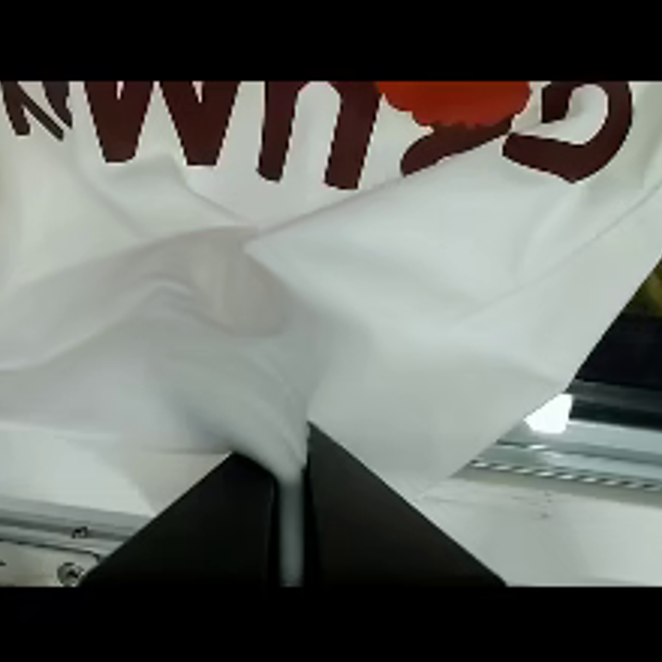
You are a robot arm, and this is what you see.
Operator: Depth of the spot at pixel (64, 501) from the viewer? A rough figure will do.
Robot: 43 centimetres.
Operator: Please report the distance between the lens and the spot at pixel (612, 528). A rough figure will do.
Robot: 42 centimetres.
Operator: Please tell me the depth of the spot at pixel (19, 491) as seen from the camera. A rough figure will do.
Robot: 44 centimetres.
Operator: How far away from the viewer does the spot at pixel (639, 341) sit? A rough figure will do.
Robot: 37 centimetres.
